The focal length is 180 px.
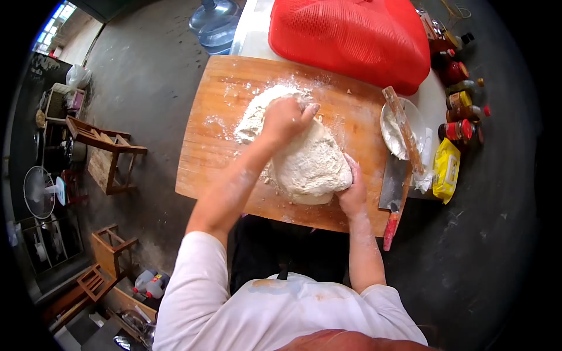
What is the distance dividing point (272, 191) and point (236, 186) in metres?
0.164

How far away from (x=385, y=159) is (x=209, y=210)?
0.455 metres

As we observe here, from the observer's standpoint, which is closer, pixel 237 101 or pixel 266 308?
pixel 266 308

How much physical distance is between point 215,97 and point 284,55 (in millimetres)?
225

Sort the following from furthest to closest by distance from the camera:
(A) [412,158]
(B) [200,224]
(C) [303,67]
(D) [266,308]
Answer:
(C) [303,67] > (A) [412,158] > (B) [200,224] > (D) [266,308]

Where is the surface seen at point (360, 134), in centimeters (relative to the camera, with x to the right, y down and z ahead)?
(22.5, -10.9, 42.5)

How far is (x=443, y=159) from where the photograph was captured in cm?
41.1

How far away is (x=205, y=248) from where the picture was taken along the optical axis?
0.240 metres

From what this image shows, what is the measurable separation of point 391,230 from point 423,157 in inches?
10.09

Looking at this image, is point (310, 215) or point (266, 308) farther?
point (310, 215)

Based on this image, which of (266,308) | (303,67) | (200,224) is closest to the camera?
(266,308)

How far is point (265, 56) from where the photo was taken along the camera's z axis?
1.413 ft

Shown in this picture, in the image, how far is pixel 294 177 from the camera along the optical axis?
0.362m

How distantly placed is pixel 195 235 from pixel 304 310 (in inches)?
8.16

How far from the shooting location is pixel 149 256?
1031 millimetres

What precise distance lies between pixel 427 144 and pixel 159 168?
138.6cm

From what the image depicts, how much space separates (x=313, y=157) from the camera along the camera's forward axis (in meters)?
0.347

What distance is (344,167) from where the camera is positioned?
355mm

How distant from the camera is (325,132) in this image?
14.43 inches

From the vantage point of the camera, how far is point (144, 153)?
38.26 inches

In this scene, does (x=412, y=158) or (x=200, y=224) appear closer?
(x=200, y=224)

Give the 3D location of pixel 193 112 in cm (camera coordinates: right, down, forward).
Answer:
(-22.1, -17.2, 43.1)

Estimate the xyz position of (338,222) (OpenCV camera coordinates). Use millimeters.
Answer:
(171, 125, 449)
